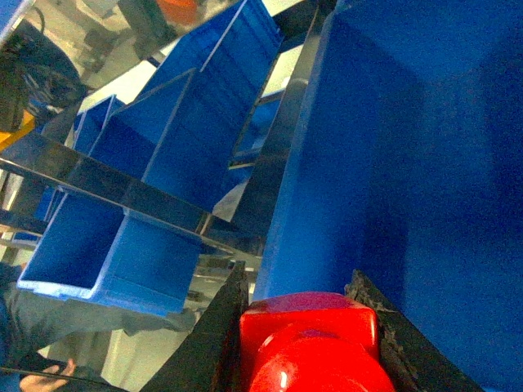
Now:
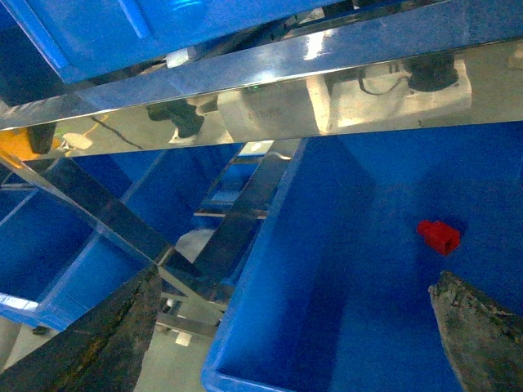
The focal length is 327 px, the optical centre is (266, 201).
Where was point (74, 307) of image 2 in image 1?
[125, 285]
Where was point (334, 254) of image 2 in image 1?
[385, 178]
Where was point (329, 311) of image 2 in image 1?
[390, 245]
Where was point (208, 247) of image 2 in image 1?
[244, 198]
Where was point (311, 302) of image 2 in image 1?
[367, 238]
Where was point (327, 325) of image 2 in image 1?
[389, 261]
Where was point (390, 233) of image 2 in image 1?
[451, 138]
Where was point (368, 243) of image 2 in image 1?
[425, 157]
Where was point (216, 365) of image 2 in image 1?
hidden
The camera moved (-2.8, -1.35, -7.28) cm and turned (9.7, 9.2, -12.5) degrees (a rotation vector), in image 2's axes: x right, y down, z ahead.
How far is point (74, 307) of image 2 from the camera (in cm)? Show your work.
In image 1: (125, 285)
Lens distortion: small
With the camera's turn undone = (125, 285) rotated by (-9.7, -9.2, 12.5) degrees = (23, 314)
Parallax in x = 23 - 74 = -51 px
Pixels from centre = 23 - 266 = -243 px
Depth = (focal length · move right - pixels from centre · move ahead) / parallax = (327 · (-2.8) - (-243) · (-7.28)) / (-51) = (-915.6 - 1769.04) / (-51) = -2684.64 / (-51) = 52.6 cm
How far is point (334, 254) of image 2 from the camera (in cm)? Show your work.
In image 1: (385, 178)
Lens distortion: small
With the camera's turn undone = (385, 178) rotated by (-9.7, -9.2, 12.5) degrees = (326, 253)
Parallax in x = 326 - 334 = -8 px, too small to triangulate
Estimated depth ≈ 56.5 cm
